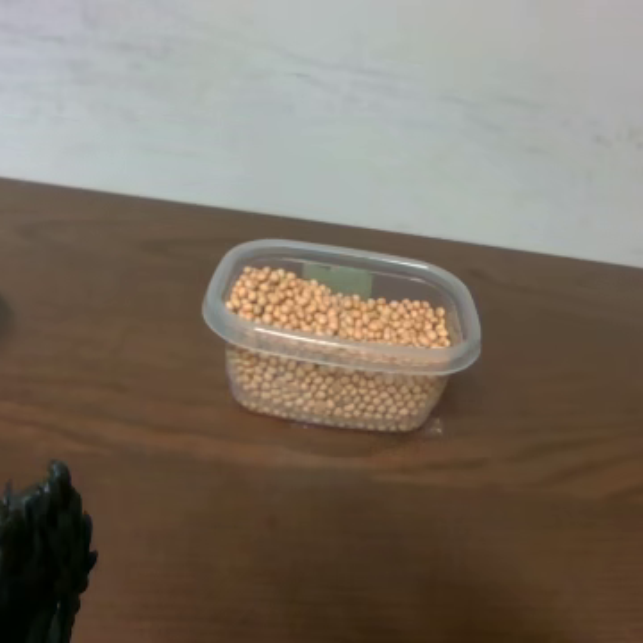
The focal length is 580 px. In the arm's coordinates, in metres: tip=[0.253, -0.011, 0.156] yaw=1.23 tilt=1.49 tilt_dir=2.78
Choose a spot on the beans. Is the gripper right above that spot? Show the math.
Beans: at (333, 318)
Where the gripper would land: below the image
Gap right in the image ≈ -0.005 m
Gap up in the image ≈ 0.240 m
Image right, in the arm's axes = (cos(yaw), sin(yaw)) = (cos(1.23), sin(1.23)) = (0.334, 0.942)
Image up, in the arm's axes = (-sin(yaw), cos(yaw)) = (-0.942, 0.334)
Move = gap right × image right + gap up × image up = -0.005 × (0.334, 0.942) + 0.240 × (-0.942, 0.334) = (-0.228, 0.075) m
Goal = tip + move = (0.253, -0.011) + (-0.228, 0.075) = (0.025, 0.064) m
Distance to move = √((-0.228)² + 0.075²) = 0.240 m
Lined up (within 0.02 m)? 0.240 ≥ 0.02, so no
